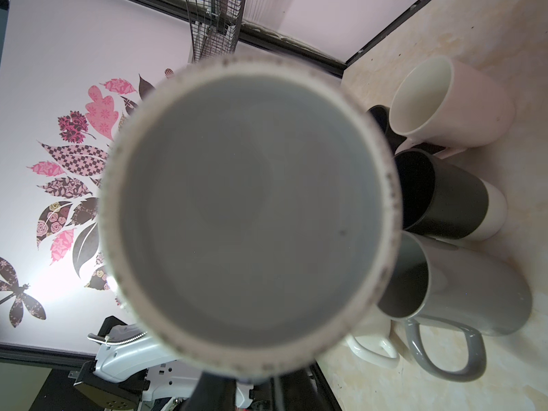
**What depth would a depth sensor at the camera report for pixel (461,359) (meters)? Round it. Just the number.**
0.28

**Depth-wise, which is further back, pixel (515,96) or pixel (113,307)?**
pixel (113,307)

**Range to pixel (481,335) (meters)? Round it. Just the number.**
0.24

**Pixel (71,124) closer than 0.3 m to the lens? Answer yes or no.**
No

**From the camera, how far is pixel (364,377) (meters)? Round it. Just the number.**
0.40

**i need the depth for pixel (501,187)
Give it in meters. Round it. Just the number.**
0.27

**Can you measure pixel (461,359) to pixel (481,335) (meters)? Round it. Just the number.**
0.06

